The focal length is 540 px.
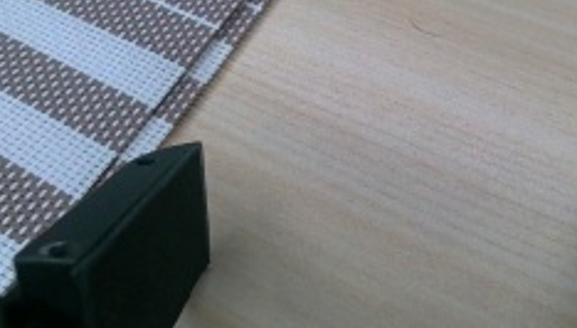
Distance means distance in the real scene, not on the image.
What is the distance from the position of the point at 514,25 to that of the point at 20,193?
4.48 inches

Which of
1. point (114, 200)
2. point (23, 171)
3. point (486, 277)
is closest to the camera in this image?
point (114, 200)

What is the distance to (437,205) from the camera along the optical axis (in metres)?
0.10

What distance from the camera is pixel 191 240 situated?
8.4 centimetres

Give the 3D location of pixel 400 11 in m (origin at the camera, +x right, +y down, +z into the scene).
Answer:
(0.027, -0.037, 0.126)

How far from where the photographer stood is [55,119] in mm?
124

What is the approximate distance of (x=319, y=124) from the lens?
11.6 centimetres

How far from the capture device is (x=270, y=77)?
0.12m

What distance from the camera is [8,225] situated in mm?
115

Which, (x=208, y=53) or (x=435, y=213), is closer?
(x=435, y=213)

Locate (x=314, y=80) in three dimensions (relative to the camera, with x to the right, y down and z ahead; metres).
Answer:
(0.006, -0.019, 0.121)

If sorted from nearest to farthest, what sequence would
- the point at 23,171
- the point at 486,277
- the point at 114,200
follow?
the point at 114,200 < the point at 486,277 < the point at 23,171

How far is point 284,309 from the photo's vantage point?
10.1cm

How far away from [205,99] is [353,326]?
0.06m

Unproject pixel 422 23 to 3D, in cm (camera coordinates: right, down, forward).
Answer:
(3.2, -3.4, 12.4)

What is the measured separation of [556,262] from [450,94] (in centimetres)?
4.2

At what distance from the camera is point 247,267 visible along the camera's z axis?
106 millimetres

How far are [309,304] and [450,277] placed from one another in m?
0.03

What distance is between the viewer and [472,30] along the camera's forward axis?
0.397 feet

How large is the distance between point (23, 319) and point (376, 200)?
0.06m

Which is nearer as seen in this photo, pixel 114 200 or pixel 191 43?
pixel 114 200

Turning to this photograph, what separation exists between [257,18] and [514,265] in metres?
0.08

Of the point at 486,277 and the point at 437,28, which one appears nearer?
the point at 486,277
